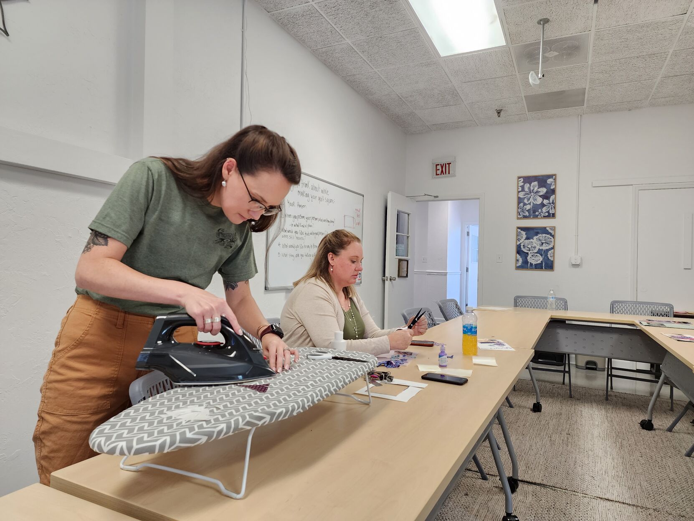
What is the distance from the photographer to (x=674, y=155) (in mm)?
4742

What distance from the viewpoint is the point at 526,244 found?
5.41 m

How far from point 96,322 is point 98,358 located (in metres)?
0.09

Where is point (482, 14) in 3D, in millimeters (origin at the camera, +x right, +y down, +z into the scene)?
(987, -1798, 3188)

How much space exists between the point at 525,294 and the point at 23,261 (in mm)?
5068

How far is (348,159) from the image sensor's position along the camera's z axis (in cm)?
454

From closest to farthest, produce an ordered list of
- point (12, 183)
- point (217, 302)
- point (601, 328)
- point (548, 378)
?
point (217, 302)
point (12, 183)
point (601, 328)
point (548, 378)

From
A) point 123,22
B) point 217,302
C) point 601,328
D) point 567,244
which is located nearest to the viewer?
point 217,302

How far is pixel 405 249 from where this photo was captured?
18.7 ft

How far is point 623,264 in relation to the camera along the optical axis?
16.3ft

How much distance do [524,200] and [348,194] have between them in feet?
7.79

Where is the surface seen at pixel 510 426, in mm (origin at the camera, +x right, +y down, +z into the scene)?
(1105, 1120, 2939)

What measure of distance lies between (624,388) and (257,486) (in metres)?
4.30

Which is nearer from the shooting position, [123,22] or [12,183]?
[12,183]

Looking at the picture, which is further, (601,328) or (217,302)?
(601,328)

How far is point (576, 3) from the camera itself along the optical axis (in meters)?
2.96

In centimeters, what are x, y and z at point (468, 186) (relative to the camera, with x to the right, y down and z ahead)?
(160, -97, 574)

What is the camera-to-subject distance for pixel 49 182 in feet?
6.14

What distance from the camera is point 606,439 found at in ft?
9.08

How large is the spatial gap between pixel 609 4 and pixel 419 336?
2627 millimetres

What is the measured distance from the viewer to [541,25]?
10.6ft

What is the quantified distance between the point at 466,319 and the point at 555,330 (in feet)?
7.08
